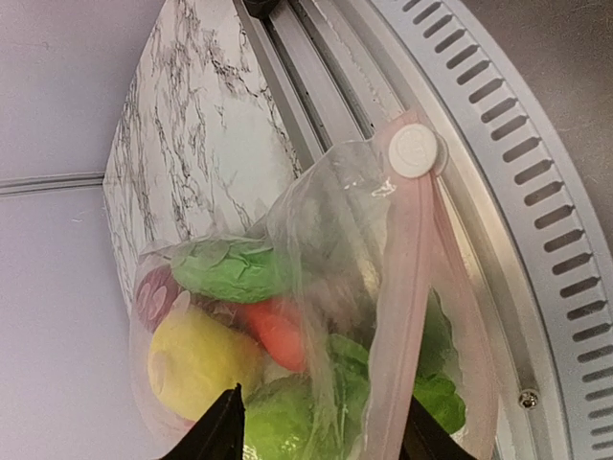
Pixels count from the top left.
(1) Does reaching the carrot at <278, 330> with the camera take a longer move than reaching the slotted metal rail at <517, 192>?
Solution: yes
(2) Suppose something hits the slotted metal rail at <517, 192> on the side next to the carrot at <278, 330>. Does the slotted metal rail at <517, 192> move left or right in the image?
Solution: right
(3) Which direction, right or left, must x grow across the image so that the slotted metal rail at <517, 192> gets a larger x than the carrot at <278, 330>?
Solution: right
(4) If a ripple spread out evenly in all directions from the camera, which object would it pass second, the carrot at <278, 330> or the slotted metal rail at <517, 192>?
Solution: the carrot
